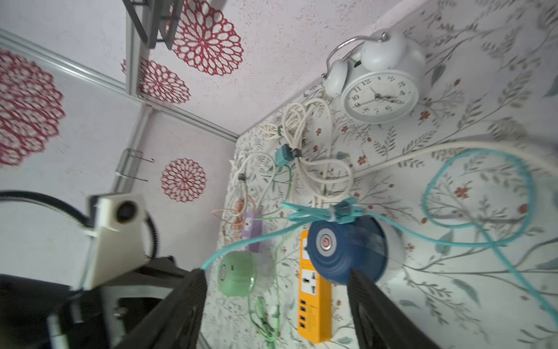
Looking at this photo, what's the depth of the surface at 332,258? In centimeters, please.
About 22.1cm.
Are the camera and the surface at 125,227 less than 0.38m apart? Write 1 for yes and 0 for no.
1
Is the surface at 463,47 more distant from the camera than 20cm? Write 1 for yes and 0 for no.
1
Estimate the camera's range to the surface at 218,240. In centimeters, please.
About 76.8cm.
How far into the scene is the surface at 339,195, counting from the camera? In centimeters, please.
About 36.4cm.
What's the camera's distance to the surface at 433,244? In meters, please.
About 0.242m.
